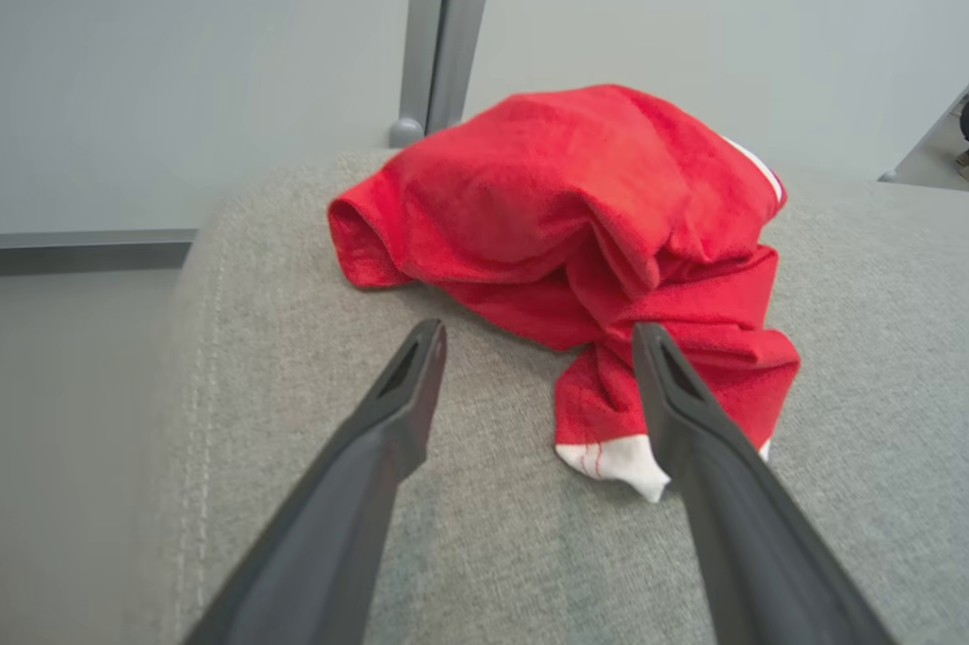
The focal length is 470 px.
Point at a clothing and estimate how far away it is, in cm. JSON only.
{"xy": [575, 209], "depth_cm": 13.4}
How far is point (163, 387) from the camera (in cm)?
19.5
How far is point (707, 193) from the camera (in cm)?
15.8
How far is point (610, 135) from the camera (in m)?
0.145
